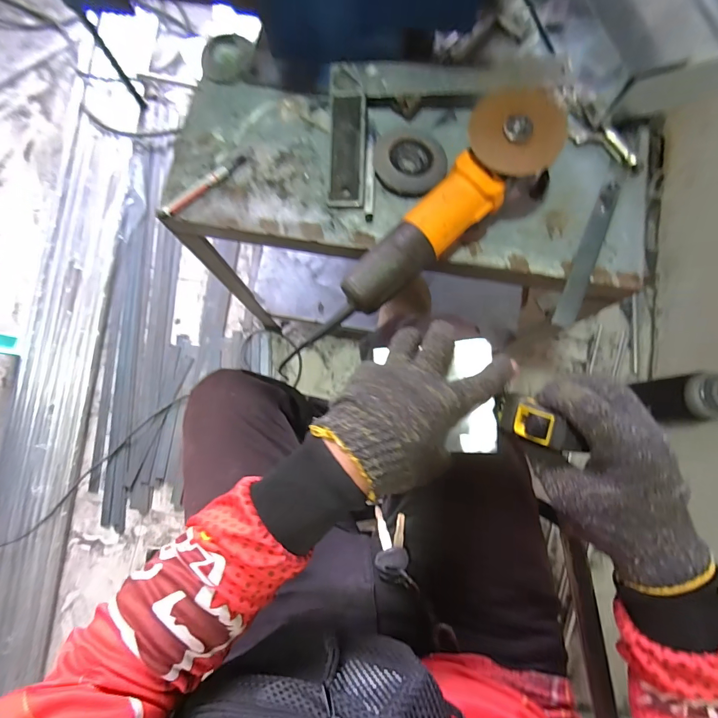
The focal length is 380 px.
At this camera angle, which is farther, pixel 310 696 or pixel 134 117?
pixel 134 117

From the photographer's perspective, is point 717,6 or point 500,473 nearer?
point 500,473

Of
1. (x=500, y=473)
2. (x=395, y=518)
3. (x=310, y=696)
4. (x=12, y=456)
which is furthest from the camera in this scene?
(x=12, y=456)

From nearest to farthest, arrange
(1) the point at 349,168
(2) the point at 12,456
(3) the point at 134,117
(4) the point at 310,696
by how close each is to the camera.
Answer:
(4) the point at 310,696, (1) the point at 349,168, (2) the point at 12,456, (3) the point at 134,117

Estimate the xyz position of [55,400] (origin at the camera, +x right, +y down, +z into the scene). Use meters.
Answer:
(-0.775, 0.107, 0.979)

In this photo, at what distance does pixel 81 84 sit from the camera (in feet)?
3.65

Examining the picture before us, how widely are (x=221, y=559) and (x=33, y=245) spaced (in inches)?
47.25

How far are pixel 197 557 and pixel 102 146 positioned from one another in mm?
1242

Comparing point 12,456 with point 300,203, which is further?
point 12,456

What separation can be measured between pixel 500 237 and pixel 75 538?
1.14 m

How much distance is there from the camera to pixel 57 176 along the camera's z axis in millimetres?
1086

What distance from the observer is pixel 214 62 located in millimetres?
512

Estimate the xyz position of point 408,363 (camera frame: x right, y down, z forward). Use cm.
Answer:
(4.2, 0.4, 32.8)

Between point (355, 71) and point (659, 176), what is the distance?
3.232ft

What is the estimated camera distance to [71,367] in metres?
1.00

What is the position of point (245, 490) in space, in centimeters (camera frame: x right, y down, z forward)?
(-8.1, 9.4, 27.5)

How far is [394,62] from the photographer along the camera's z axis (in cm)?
49.0

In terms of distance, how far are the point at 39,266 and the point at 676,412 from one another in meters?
1.63

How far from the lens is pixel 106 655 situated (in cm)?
23.5

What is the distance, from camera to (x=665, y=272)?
0.99 metres

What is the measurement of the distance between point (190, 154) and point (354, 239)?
24.7 centimetres

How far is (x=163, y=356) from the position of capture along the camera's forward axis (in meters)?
1.01

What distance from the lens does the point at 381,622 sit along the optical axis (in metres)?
0.36
